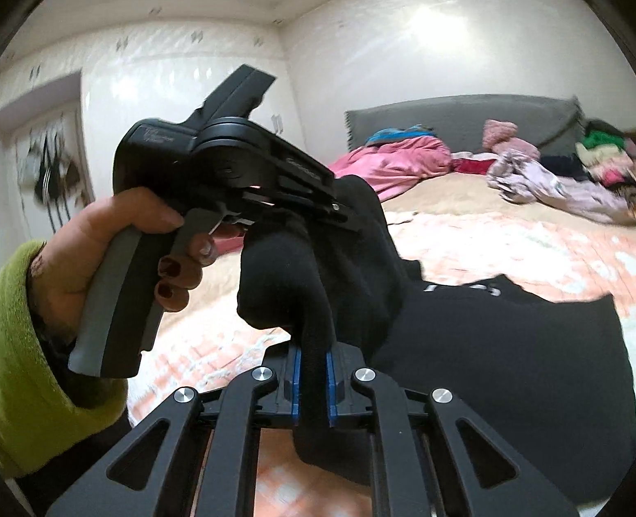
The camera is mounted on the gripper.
Q: What's the straight distance from the grey headboard seen at (458, 112) over to point (263, 316) in cm? Just the number.
A: 213.5
Q: What's the straight distance from point (497, 156) over to point (190, 338) in cm? Just the number.
A: 177.7
Q: What's the straight distance from point (448, 270) over to point (178, 338) in cm? Just the number.
A: 40.4
Q: What's the straight distance from point (235, 340) over to point (199, 214) in cm? Just the number.
A: 20.8
Q: If I'm looking through this camera, how far away is point (235, 340) in cm? Just the number.
A: 28.5
